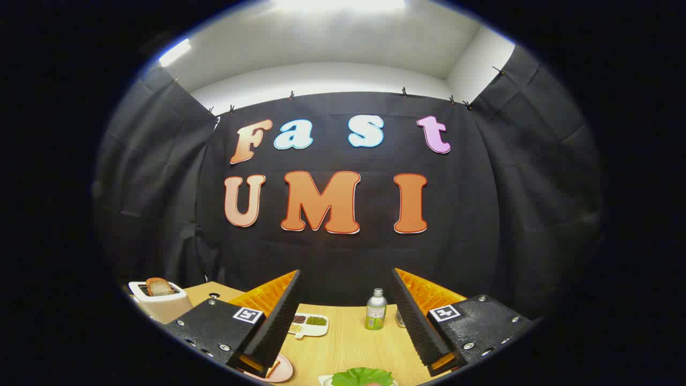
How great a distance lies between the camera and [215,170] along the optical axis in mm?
922

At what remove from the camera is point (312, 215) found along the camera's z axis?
2.592 feet

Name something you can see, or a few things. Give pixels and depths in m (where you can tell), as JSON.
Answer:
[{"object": "leafy greens", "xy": [362, 377]}, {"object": "small bottle", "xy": [375, 310], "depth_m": 0.405}, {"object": "small divided dish", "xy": [310, 324], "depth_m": 0.431}, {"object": "pink plate", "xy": [283, 370]}, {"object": "toaster", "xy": [161, 306]}]

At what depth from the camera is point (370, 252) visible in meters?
0.736

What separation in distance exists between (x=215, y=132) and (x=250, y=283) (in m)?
1.288

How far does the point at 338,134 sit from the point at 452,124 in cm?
74.5

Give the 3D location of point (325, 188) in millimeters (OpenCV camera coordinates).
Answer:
(-103, -59, 811)

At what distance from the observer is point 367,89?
1.048m

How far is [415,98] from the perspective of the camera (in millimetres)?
959

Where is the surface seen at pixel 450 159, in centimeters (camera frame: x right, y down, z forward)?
(57.2, -25.7, 83.2)

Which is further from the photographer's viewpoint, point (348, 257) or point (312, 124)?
point (312, 124)

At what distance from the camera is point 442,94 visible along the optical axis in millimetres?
1032

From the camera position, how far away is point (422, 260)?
71.3 cm

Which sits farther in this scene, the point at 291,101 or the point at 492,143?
the point at 291,101

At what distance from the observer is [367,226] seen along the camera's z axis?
0.763m

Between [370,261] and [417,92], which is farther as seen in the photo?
[417,92]

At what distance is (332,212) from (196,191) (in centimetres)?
99.6

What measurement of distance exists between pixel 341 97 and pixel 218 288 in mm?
1465
